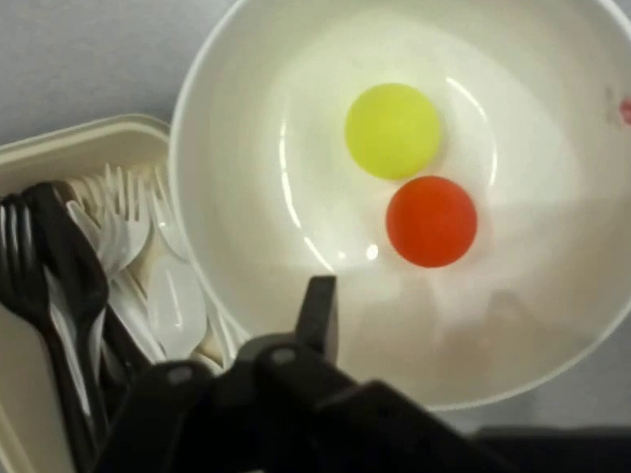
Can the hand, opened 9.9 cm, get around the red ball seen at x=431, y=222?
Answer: yep
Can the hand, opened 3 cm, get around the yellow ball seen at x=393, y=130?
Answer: nope
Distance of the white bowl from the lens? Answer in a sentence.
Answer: The white bowl sits 21.8 cm from the camera.
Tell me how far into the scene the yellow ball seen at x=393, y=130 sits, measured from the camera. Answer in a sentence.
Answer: From the viewpoint of this photo, the yellow ball seen at x=393, y=130 is 25.6 cm away.
